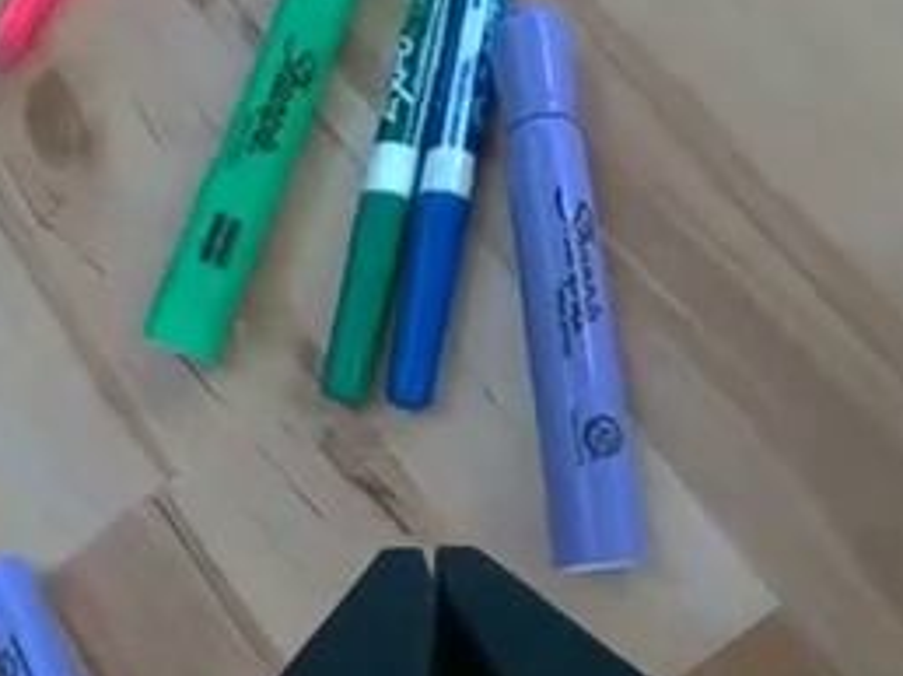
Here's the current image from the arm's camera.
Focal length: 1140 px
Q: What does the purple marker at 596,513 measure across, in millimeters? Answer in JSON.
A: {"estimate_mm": 16}
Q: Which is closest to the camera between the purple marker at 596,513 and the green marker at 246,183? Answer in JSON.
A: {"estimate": "purple marker"}
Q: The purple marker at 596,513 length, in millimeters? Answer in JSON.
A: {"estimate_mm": 119}
